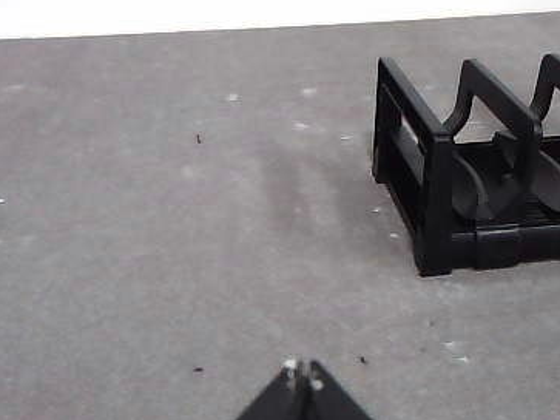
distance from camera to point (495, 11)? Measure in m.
roughly 0.796 meters

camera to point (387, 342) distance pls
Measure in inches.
roughly 12.5 inches

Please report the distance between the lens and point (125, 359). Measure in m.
roughly 0.310 meters

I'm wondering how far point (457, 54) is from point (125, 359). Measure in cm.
roughly 47.7 centimeters

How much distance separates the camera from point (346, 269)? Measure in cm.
roughly 36.8 centimeters

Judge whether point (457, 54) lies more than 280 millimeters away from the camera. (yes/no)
yes

